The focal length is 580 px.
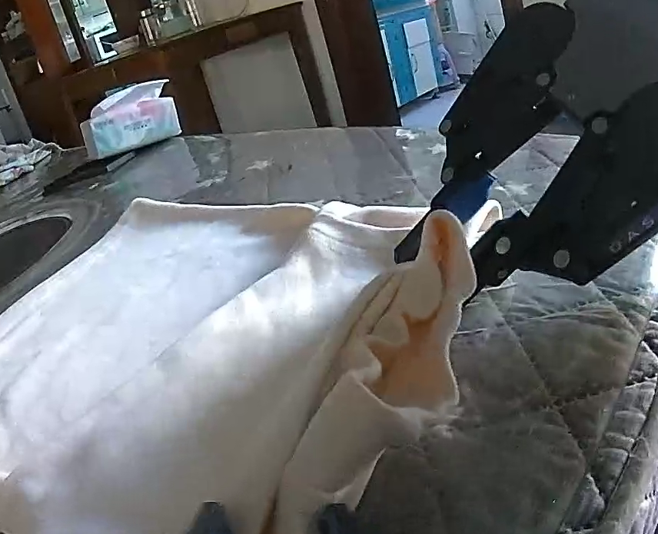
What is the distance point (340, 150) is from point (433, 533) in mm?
409

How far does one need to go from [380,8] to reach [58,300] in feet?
9.230

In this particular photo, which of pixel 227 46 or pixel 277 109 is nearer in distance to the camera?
pixel 227 46

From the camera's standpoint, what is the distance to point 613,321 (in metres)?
0.229

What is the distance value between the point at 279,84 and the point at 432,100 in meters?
1.138

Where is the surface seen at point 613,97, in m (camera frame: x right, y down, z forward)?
(0.110, -0.070, 0.197)

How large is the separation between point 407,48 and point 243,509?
320.9cm

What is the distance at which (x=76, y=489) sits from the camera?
0.172 m

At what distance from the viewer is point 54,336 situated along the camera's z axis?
12.60 inches

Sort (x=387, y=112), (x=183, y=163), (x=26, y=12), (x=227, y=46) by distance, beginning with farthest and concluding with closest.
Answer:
(x=26, y=12)
(x=387, y=112)
(x=227, y=46)
(x=183, y=163)

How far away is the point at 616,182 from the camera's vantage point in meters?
0.188

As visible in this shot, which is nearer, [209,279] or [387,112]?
[209,279]

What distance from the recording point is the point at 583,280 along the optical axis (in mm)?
201

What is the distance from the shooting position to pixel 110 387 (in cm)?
25.6

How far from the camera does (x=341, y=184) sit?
440mm

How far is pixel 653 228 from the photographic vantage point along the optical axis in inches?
7.18

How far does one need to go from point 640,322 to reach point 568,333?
0.036 m

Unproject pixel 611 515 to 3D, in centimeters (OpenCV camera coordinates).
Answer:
(8.9, 7.1, 14.8)

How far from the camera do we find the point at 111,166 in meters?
0.702

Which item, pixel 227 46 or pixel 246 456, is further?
pixel 227 46

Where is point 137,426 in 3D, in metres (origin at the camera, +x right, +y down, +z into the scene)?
(-0.071, 0.058, 0.198)

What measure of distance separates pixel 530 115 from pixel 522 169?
168 mm

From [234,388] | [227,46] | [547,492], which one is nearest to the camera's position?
[547,492]
